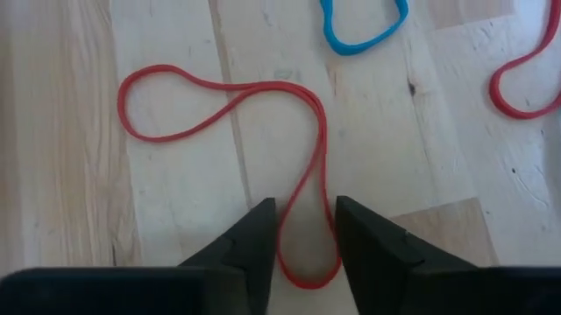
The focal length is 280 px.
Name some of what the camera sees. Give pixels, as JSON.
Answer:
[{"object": "red rubber band", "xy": [306, 189]}]

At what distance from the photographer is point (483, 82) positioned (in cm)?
10.6

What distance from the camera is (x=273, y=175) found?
0.330 ft

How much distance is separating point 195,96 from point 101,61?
39mm

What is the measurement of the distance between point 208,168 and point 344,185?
0.156 feet

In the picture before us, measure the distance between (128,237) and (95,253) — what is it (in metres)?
0.012

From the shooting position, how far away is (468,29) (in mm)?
109

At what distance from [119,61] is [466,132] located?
0.132 m

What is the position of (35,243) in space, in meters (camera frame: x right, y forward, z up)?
(-0.082, 0.093, -0.028)

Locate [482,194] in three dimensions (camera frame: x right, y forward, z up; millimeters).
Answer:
(71, 100, -12)

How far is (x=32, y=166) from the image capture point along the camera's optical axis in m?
0.097

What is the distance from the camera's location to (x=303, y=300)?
95 mm

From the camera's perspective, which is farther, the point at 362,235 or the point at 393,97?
the point at 393,97

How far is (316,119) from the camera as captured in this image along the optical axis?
4.09 inches

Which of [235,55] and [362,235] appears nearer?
[362,235]

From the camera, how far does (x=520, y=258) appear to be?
3.80 inches

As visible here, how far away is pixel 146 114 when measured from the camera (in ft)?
0.338
